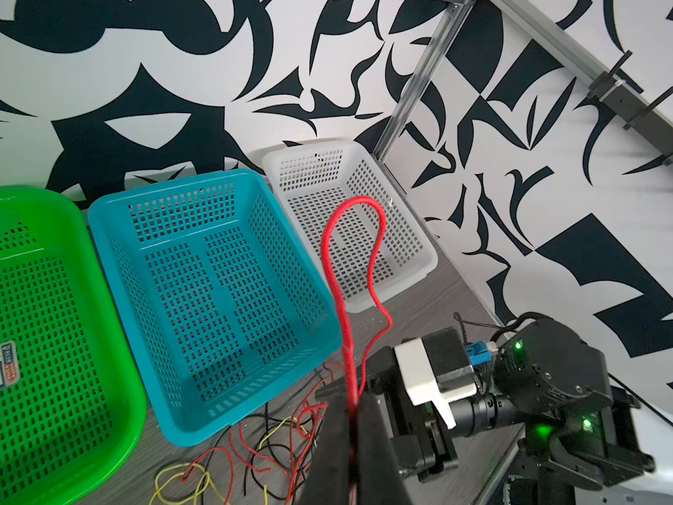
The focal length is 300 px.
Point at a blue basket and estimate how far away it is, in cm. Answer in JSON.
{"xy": [224, 302], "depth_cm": 52.1}
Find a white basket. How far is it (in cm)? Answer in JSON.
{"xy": [317, 174], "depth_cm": 71.5}
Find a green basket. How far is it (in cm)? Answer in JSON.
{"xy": [13, 451], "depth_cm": 35.1}
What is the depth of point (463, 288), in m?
0.77
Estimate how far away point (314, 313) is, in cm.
51.2
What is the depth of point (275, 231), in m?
0.55
